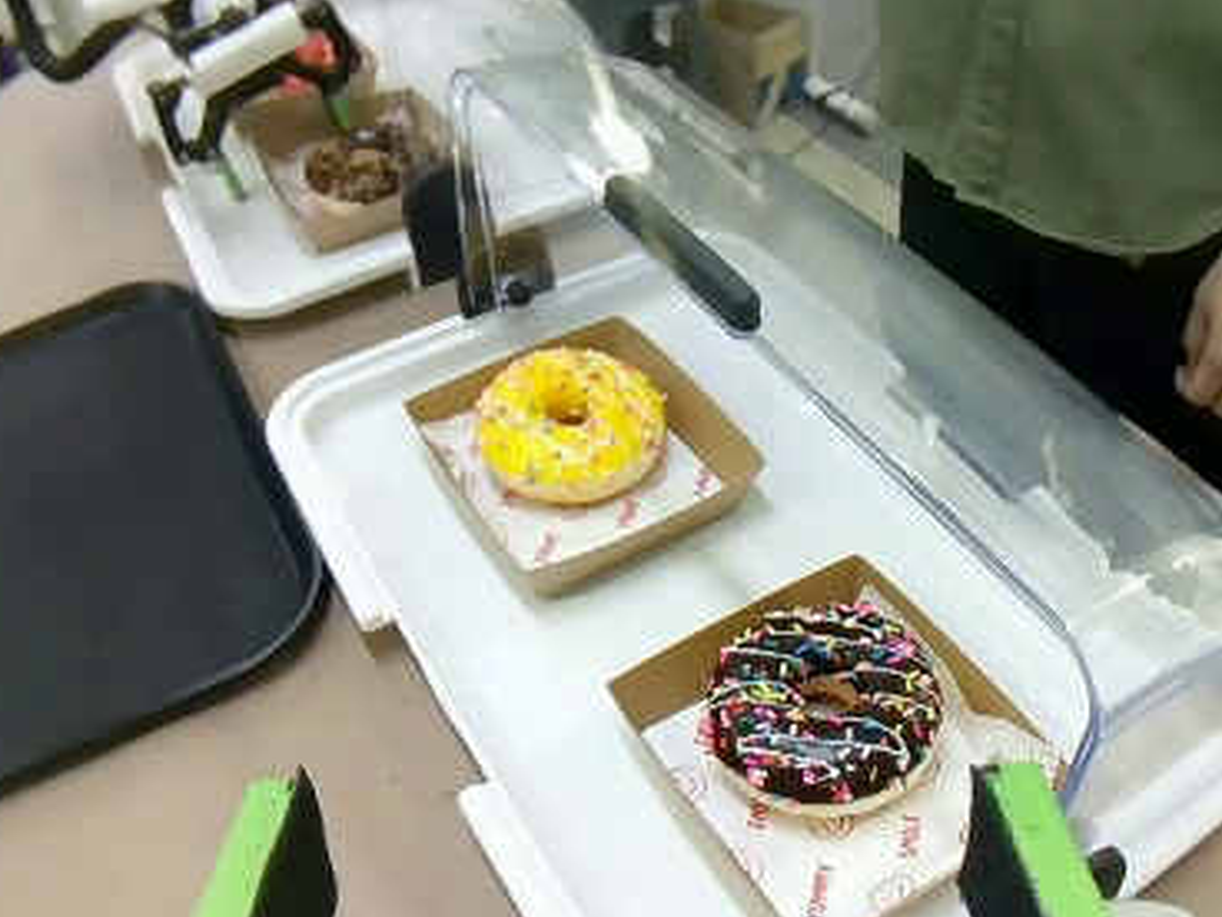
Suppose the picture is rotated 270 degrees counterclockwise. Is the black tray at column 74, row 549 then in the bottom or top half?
Top

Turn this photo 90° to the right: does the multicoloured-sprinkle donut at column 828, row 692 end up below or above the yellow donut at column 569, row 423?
Below

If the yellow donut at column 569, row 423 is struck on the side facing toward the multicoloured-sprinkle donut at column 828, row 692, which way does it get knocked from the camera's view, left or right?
Left

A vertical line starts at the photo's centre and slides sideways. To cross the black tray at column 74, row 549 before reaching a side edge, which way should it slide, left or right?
Left

